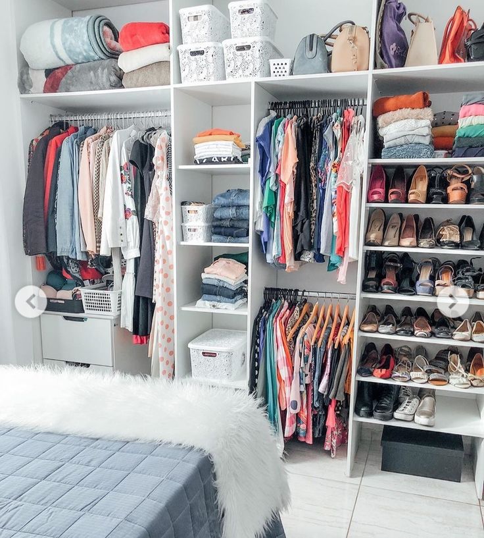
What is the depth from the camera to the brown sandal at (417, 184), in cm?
241.0
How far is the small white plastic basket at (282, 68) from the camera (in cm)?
243.9
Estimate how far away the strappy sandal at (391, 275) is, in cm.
256.1
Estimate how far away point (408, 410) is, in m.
2.490
